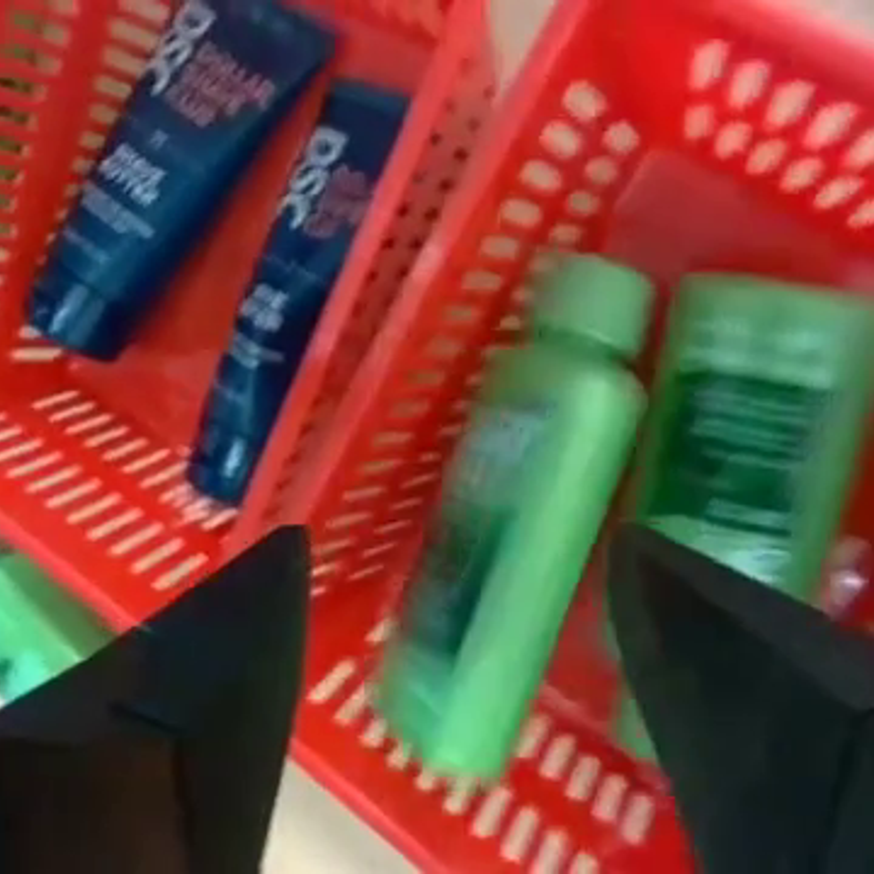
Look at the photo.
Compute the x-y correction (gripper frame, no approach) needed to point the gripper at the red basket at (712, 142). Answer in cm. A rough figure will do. 5 centimetres right, then 6 centimetres up
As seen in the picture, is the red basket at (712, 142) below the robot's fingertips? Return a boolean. false
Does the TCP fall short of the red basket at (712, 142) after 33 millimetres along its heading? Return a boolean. true
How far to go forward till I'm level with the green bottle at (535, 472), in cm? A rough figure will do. approx. 4 centimetres
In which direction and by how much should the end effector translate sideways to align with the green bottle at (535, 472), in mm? 15 millimetres right
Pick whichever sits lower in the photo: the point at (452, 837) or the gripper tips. the point at (452, 837)
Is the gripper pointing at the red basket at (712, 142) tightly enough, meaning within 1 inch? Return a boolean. false
